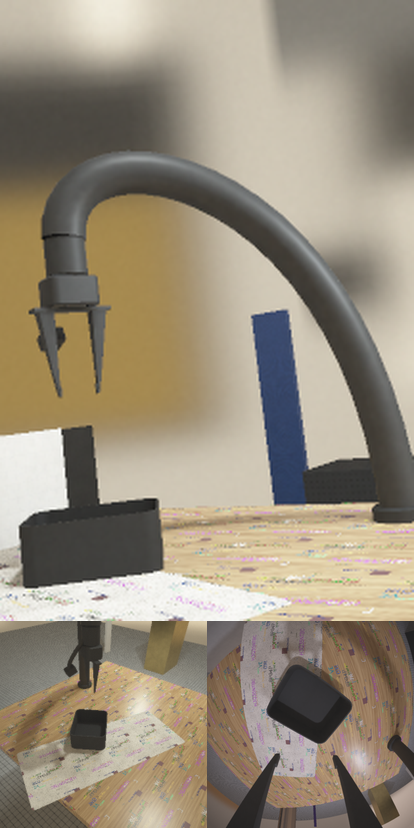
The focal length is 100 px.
### Estimate depth: point (209,699). Use centimeters.
28.8

### Is the bin seen at (308,705) out past 70 cm from the camera?
nope

### Can you estimate how far the bin seen at (308,705) is from point (288,727)? Use centimeters.
10.1

### Checking: how far is point (243,659) from my camera right now? Use centimeters.
24.4

### Say how far point (258,702) is from point (209,699). Use centimeters.
27.2

### What's the camera depth reading for point (336,722)? Use centimeters.
28.5

### Compute the depth of point (283,732) in camera coordinates. Use centimeters.
36.0

### I'd like to know the distance between point (283,732) and point (243,659). Use centimeters.
30.1

